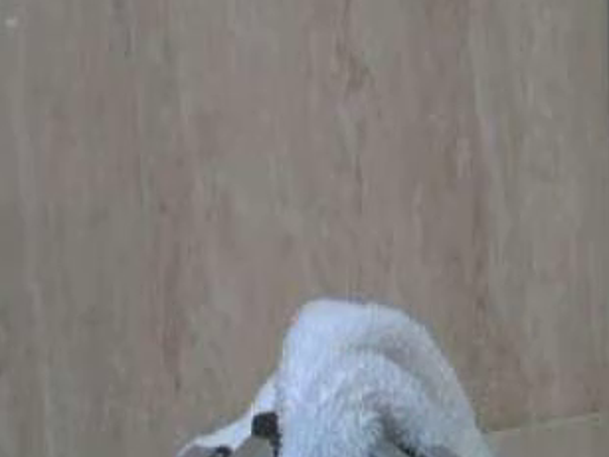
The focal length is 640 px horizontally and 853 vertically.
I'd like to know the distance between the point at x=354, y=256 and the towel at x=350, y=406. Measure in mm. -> ~181 mm.
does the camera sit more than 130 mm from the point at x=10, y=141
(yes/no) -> Yes.
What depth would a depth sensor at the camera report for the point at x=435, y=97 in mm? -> ~346 mm.
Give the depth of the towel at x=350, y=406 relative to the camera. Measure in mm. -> ~169 mm.
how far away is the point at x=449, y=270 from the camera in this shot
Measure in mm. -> ~355 mm.
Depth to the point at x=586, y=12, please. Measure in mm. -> ~353 mm.
